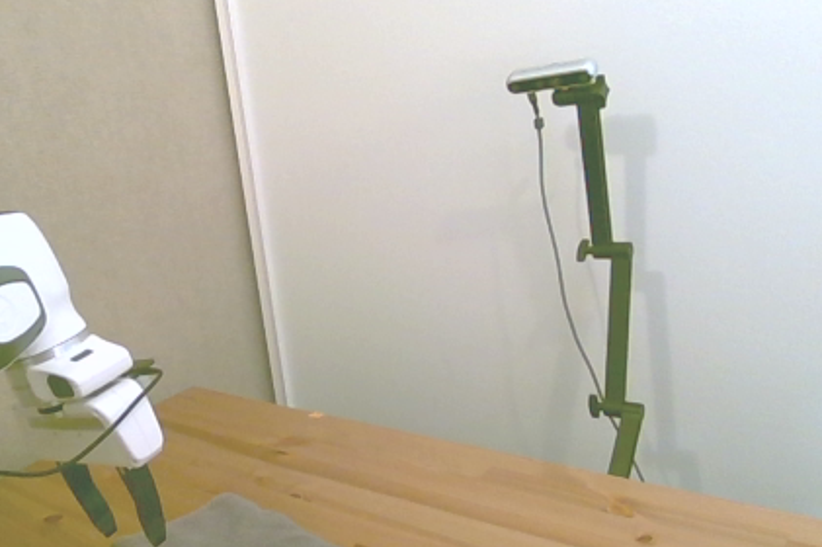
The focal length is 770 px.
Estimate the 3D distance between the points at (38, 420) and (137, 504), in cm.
14.2
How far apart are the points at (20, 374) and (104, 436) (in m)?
0.096
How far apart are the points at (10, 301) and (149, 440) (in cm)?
17.3
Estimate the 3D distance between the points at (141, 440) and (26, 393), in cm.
12.0
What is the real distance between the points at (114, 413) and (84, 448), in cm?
8.5
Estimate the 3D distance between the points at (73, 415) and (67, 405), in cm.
3.3
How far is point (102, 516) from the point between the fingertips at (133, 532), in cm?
4.4
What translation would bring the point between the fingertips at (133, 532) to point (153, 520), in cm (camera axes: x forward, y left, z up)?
-4.1, -2.8, 2.4
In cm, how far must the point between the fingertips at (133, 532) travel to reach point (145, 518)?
6.1
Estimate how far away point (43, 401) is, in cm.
70.6
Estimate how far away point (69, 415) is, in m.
0.739
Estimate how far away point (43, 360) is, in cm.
70.1
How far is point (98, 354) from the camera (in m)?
0.710
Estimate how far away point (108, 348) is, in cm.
72.0
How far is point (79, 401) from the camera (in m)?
0.692
